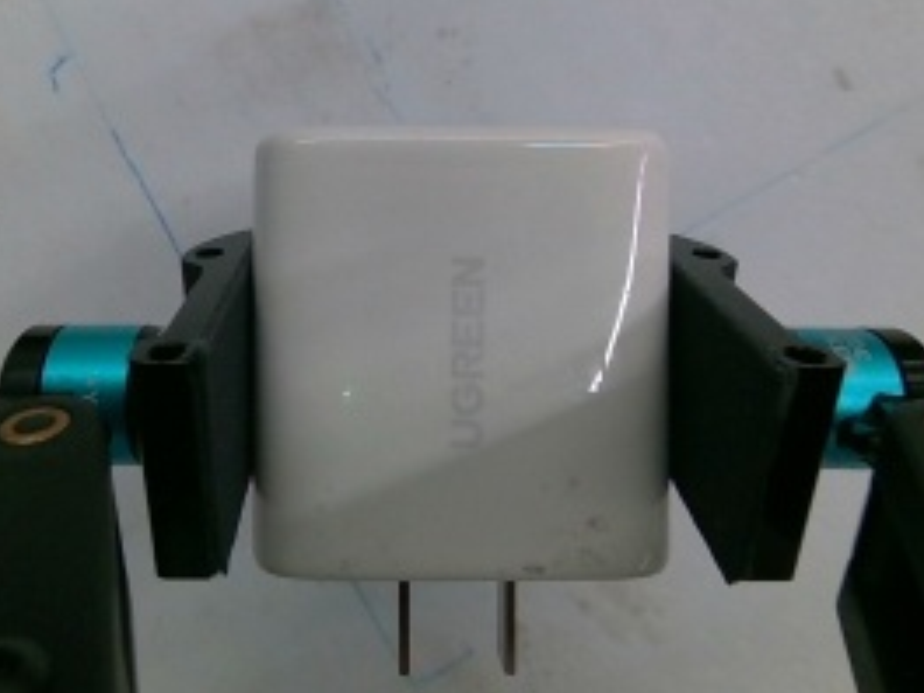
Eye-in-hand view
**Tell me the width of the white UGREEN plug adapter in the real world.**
2.0 inches

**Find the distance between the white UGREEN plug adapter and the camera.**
3.6 inches

